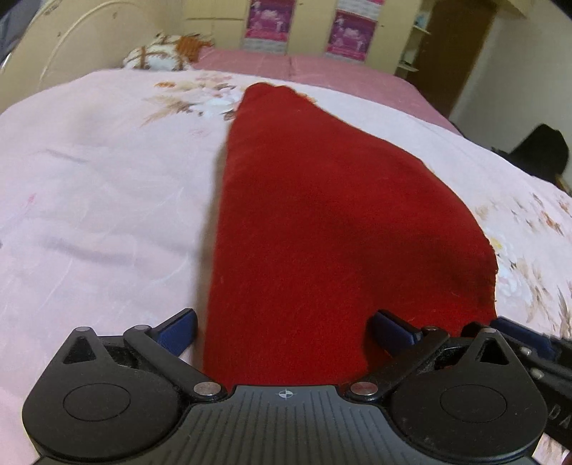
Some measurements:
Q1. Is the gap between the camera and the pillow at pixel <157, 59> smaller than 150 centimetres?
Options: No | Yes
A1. Yes

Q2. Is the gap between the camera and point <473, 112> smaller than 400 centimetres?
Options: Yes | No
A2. Yes

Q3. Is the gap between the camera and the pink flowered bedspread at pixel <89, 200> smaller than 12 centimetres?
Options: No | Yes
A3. No

